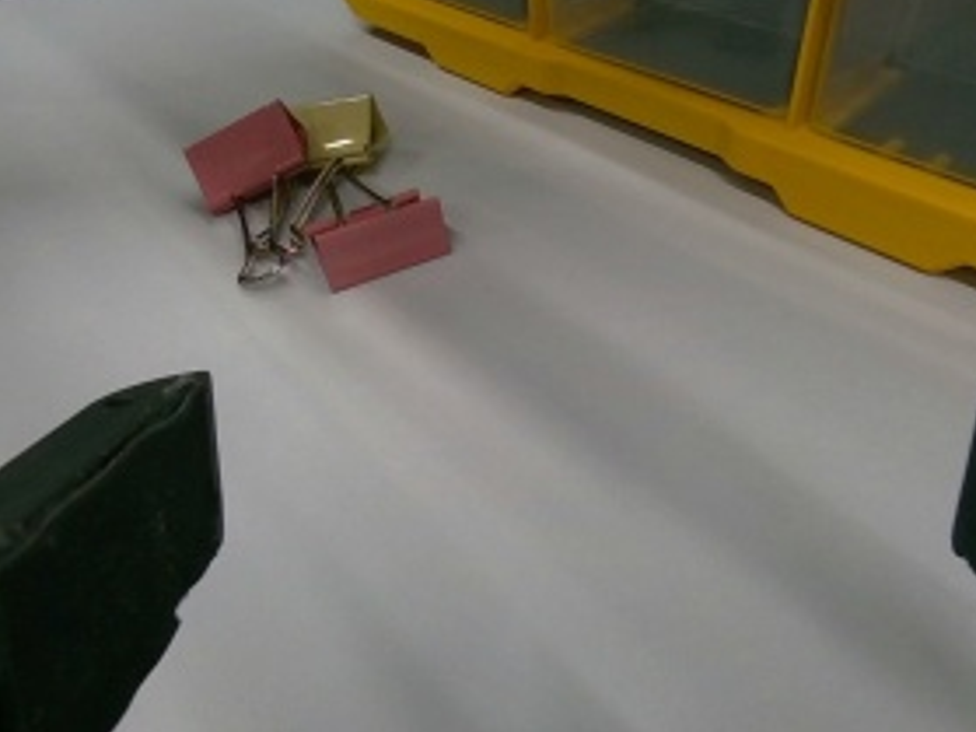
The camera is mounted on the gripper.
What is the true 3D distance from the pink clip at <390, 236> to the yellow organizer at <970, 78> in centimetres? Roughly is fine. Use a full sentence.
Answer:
Measured in 3D, the distance from the pink clip at <390, 236> to the yellow organizer at <970, 78> is 17 cm.
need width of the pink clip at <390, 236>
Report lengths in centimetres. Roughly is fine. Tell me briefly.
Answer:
The width of the pink clip at <390, 236> is 2 cm.
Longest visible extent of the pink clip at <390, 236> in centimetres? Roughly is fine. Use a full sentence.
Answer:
At full length, the pink clip at <390, 236> measures close to 4 cm.
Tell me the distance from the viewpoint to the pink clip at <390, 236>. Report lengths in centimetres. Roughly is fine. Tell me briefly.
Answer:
The depth of the pink clip at <390, 236> is 24 cm.
